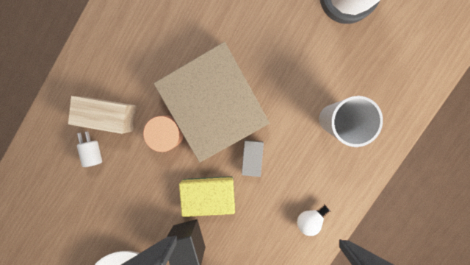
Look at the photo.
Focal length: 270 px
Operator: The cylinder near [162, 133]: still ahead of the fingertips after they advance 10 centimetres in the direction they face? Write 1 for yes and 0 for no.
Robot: 1
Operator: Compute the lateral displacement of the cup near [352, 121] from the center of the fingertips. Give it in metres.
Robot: 0.163 metres right
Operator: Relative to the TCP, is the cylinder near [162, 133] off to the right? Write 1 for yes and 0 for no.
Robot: 0
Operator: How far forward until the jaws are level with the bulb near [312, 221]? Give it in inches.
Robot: Around 10.6 inches
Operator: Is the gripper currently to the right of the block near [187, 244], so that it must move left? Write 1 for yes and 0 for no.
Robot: 1
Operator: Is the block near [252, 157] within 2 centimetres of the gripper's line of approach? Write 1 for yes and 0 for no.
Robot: 1
